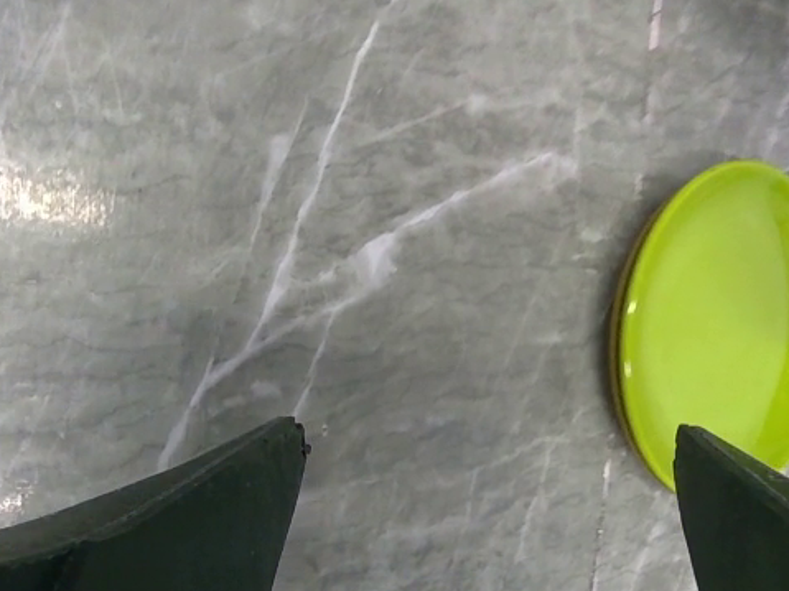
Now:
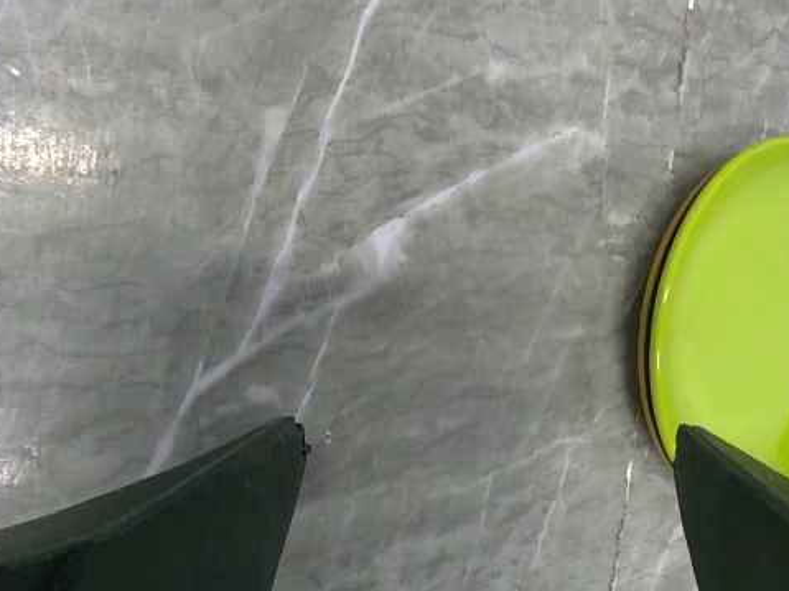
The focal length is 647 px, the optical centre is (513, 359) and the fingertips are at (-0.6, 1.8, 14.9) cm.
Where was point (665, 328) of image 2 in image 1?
[634, 336]
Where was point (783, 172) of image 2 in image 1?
[741, 192]
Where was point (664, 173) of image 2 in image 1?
[633, 194]
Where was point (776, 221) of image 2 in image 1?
[737, 237]
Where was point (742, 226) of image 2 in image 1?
[705, 242]
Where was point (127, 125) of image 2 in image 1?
[152, 150]
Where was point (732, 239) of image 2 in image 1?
[696, 254]
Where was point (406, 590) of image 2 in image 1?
[396, 576]
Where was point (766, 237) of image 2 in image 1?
[729, 253]
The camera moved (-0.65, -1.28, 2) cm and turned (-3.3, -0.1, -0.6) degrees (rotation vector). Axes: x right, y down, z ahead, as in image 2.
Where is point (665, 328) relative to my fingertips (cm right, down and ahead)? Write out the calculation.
In image 1: (634, 336)
Lens distortion: small
Corrected for the turn = (634, 336) rotated by (3.3, 0.1, 0.6) degrees = (636, 300)
Parallax in x = 636 − 665 = -29 px
Pixels from centre = 636 − 513 = 123 px
Depth = (focal length × move right − pixels from centre × move ahead) ÷ parallax = (647 × (-0.65) − 123 × 2) ÷ (-29) = (-420.55 − 246) ÷ (-29) = -666.55 ÷ (-29) = 23.0 cm
Right of the camera = (x − centre x) × depth ÷ focal length = (665 − 513) × 23.0 ÷ 647 = 5.4 cm
Down from the camera = (y − centre y) × depth ÷ focal length = (328 − 359) × 23.0 ÷ 647 = -1.1 cm
Offset = (right, down, depth) − fingertips = (5.4, -1.1, 23.0) − (-0.6, 1.8, 14.9) = (6.0, -2.9, 8.1) cm
Is that point where the fingertips would close? no
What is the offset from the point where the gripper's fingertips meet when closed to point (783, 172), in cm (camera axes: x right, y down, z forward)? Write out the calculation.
In image 1: (741, 192)
Lens distortion: small
Corrected for the turn = (741, 192) rotated by (3.3, 0.1, 0.6) degrees = (748, 154)
Parallax in x = 748 − 783 = -35 px
Pixels from centre = 748 − 513 = 235 px
Depth = (focal length × move right − pixels from centre × move ahead) ÷ parallax = (647 × (-0.65) − 235 × 2) ÷ (-35) = (-420.55 − 470) ÷ (-35) = -890.55 ÷ (-35) = 25.4 cm
Right of the camera = (x − centre x) × depth ÷ focal length = (783 − 513) × 25.4 ÷ 647 = 10.6 cm
Down from the camera = (y − centre y) × depth ÷ focal length = (172 − 359) × 25.4 ÷ 647 = -7.3 cm
Offset = (right, down, depth) − fingertips = (10.6, -7.3, 25.4) − (-0.6, 1.8, 14.9) = (11.2, -9.1, 10.5) cm
Is that point where the fingertips would close? no
